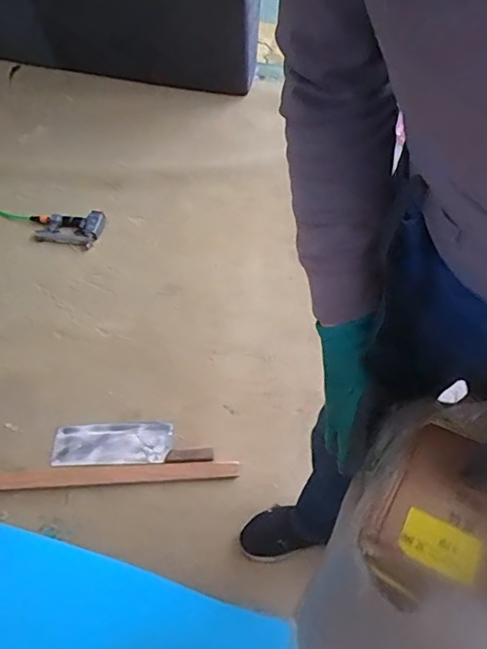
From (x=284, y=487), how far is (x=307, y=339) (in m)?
0.400

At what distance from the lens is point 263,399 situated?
4.250 ft

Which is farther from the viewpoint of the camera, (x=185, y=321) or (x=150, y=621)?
(x=185, y=321)

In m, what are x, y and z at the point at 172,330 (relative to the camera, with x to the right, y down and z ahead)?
(-0.206, 0.018, 1.419)

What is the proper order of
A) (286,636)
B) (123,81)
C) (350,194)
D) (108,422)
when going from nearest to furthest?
(350,194)
(286,636)
(108,422)
(123,81)

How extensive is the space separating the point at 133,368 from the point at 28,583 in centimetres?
55.4

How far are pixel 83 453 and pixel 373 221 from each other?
1.032m

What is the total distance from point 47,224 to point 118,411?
68.8 centimetres

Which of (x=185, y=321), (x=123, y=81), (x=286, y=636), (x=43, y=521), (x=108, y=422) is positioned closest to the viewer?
(x=286, y=636)

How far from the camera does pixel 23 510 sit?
1137 mm

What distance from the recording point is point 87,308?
1.441 meters

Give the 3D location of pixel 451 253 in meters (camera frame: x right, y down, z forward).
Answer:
(0.177, -0.061, 0.419)

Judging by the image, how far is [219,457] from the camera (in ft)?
4.041

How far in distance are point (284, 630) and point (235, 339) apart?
69.9cm

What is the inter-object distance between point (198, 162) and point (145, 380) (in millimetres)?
912

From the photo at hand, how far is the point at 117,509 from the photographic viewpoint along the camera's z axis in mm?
1157

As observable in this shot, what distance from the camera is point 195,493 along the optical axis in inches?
46.58

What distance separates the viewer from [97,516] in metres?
1.146

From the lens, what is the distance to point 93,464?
121.7 cm

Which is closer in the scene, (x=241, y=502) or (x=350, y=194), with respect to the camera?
(x=350, y=194)

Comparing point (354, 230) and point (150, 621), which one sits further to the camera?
point (150, 621)

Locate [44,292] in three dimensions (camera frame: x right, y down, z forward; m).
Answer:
(-0.575, -0.091, 1.421)

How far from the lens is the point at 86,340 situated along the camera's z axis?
4.554 feet
